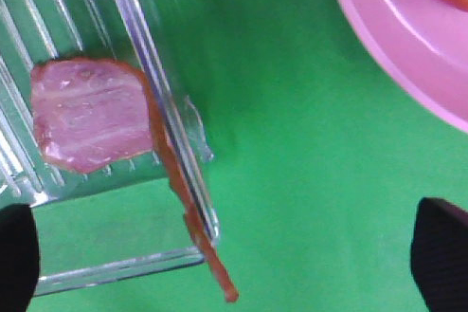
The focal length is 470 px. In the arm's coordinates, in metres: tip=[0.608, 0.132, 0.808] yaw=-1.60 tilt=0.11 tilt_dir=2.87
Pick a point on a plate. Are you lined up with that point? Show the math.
Plate: at (459, 61)
Where the gripper would land: (227, 100)
Gap right in the picture ≈ 0.082 m
Gap up in the picture ≈ 0.024 m
Picture right, in the arm's axes = (cos(yaw), sin(yaw)) = (cos(-1.60), sin(-1.60)) = (-0.029, -1.000)
Picture up, in the arm's axes = (-sin(yaw), cos(yaw)) = (1.000, -0.029)
Move = gap right × picture right + gap up × picture up = 0.082 × (-0.029, -1.000) + 0.024 × (1.000, -0.029) = (0.022, -0.083) m
Target = tip + move = (0.608, 0.132) + (0.022, -0.083) = (0.630, 0.049) m
Length of the move = √(0.022² + (-0.083)²) = 0.086 m
Lined up (within 0.02 m)? 0.086 ≥ 0.02, so no
